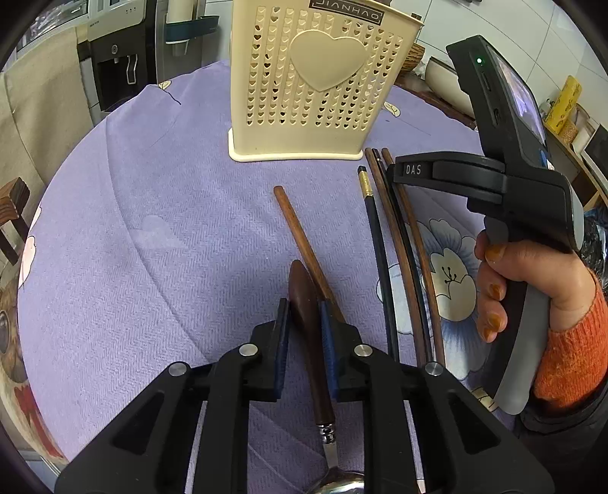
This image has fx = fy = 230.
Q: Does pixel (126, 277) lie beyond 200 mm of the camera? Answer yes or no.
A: no
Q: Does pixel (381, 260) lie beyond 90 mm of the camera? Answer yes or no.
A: yes
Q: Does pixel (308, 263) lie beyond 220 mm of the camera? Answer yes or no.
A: no
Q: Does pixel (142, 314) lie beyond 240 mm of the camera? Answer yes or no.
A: no
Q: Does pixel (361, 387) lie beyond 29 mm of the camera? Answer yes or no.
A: yes
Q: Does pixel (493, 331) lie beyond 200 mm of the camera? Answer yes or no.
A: no
